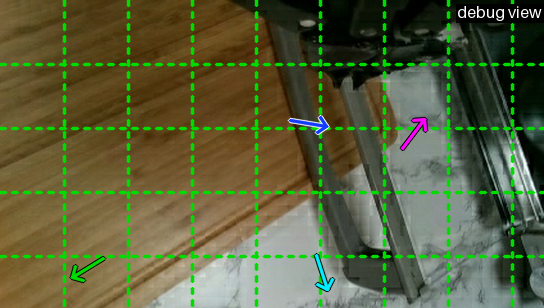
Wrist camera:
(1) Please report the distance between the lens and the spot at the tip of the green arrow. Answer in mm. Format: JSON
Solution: {"answer_mm": 281}
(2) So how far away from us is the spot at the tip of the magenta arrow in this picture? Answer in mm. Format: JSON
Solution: {"answer_mm": 412}
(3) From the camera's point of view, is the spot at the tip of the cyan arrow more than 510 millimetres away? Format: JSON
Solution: {"answer": false}
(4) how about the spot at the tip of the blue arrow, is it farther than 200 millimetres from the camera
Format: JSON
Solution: {"answer": true}
